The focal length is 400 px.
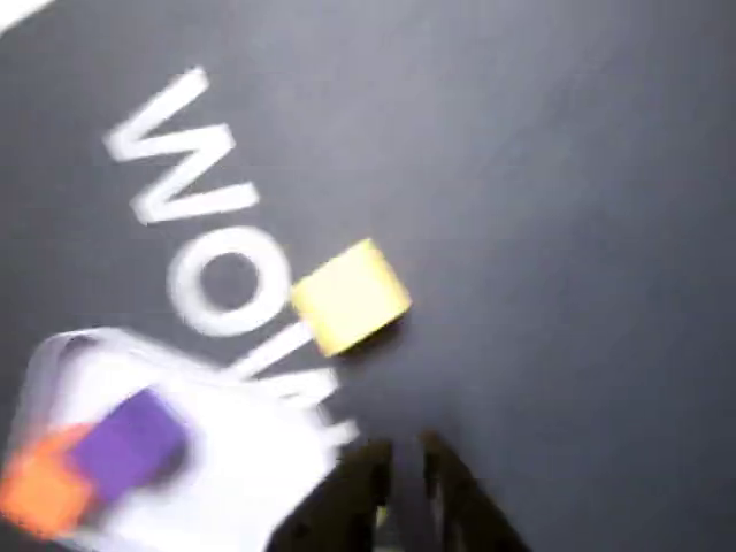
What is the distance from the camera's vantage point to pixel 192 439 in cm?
15.6

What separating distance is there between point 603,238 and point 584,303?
24mm

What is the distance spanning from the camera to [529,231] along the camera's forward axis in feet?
0.471

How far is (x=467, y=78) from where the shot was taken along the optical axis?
136mm

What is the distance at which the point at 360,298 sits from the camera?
0.129 meters

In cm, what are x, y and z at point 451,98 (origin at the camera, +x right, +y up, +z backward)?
(2.9, 6.3, -13.7)

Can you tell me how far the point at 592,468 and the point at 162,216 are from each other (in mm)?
189

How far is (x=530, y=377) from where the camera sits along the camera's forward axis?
15.1 centimetres

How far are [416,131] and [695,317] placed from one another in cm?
12.3

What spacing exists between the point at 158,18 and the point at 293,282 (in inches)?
4.00

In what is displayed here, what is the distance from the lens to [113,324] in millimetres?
151

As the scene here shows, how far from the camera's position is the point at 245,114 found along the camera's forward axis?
0.463 feet

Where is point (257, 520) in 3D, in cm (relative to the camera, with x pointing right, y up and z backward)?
(-4.4, -9.6, -16.0)

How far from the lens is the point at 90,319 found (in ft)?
0.495

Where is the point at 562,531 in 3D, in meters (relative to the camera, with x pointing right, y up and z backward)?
(0.080, -0.101, -0.161)

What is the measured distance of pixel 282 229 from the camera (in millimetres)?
145

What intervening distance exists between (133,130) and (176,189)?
0.025 m

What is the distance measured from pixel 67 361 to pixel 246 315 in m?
0.072
